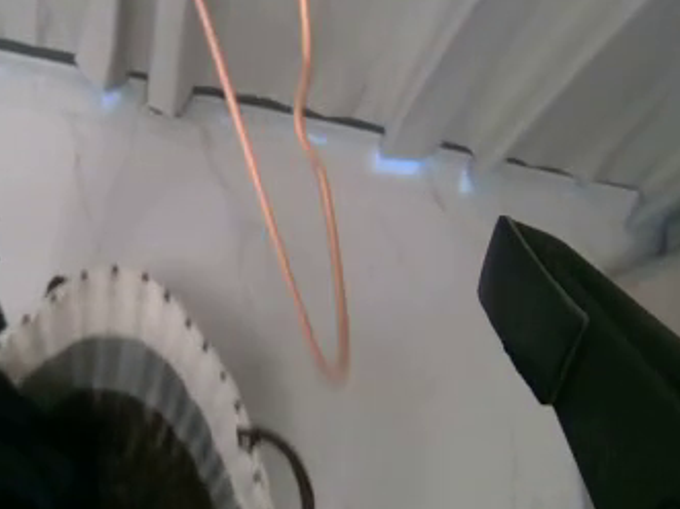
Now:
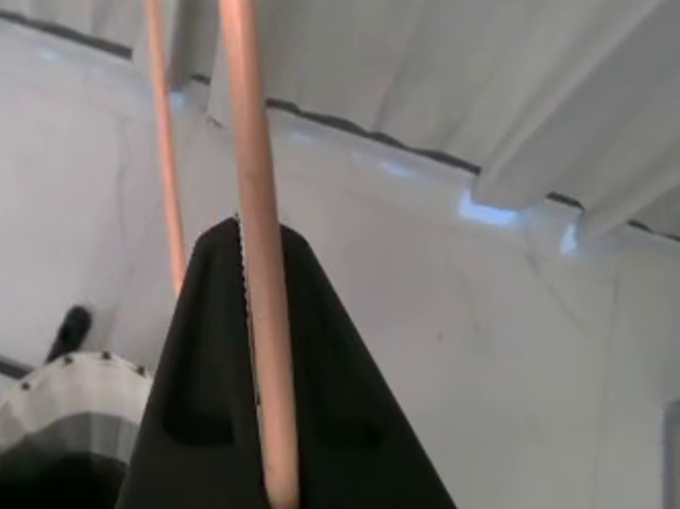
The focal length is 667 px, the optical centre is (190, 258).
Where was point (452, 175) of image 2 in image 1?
[362, 136]
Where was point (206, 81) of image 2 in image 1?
[143, 76]
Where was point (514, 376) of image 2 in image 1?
[436, 295]
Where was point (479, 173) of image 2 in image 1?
[384, 132]
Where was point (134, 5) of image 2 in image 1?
[74, 12]
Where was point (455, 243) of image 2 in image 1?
[372, 192]
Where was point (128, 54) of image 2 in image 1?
[71, 59]
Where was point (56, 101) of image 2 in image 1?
[10, 106]
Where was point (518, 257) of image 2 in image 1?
[425, 198]
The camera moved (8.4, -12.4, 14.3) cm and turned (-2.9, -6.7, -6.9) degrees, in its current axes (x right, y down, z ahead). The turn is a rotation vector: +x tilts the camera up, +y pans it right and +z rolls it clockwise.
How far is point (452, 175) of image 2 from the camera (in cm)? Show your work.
In image 1: (362, 136)
Lens distortion: small
With the camera's turn undone = (362, 136) rotated by (2.9, 6.7, 6.9) degrees = (467, 123)
Parallax in y = 123 - 175 = -52 px
Pixels from centre = 123 - 258 = -135 px
Depth = (focal length × move down - pixels from centre × move ahead) / parallax = (667 × (-12.4) - (-135) × 14.3) / (-52) = (-8270.8 - (-1930.5)) / (-52) = -6340.3 / (-52) = 121.9 cm
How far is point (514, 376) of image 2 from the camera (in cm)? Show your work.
In image 1: (436, 295)
Lens distortion: small
With the camera's turn undone = (436, 295) rotated by (2.9, 6.7, 6.9) degrees = (523, 298)
Parallax in y = 298 - 376 = -78 px
Pixels from centre = 298 - 258 = 40 px
Depth = (focal length × move down - pixels from centre × move ahead) / parallax = (667 × (-12.4) - 40 × 14.3) / (-78) = (-8270.8 - 572) / (-78) = -8842.8 / (-78) = 113.4 cm
